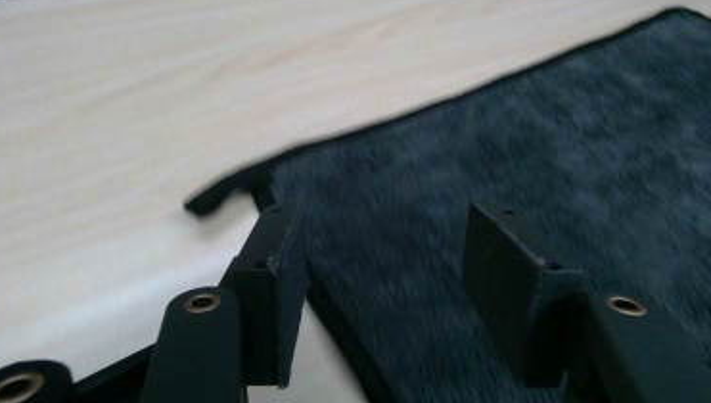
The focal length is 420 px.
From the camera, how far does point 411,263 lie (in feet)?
0.621

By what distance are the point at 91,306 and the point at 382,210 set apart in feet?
0.428

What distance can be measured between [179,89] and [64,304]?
127 millimetres

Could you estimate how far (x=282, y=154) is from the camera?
215 millimetres

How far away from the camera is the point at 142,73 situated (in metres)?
0.236

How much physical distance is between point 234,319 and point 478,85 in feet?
0.805

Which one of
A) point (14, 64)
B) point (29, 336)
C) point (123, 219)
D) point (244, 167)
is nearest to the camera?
point (29, 336)

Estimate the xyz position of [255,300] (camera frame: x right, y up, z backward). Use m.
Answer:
(-0.017, -0.017, -0.070)

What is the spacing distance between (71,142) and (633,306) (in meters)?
0.236

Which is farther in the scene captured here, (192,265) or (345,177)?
(345,177)

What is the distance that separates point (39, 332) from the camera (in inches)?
6.05

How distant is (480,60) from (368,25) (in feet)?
0.263

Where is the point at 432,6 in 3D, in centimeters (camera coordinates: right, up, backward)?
(5.8, 14.7, -31.4)

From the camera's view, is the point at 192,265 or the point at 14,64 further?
the point at 14,64

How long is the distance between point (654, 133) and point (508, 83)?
9.3cm

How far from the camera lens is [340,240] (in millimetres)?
190

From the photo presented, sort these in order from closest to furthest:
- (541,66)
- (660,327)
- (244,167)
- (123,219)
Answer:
(660,327)
(123,219)
(244,167)
(541,66)

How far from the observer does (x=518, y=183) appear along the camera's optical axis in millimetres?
224

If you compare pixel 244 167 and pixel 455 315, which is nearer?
pixel 455 315

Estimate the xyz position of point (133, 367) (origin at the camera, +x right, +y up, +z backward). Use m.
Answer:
(-0.034, -0.025, -0.062)

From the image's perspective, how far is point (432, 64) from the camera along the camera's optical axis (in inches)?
10.78

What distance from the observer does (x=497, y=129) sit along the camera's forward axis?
0.802 ft

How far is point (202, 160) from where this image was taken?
0.679 feet
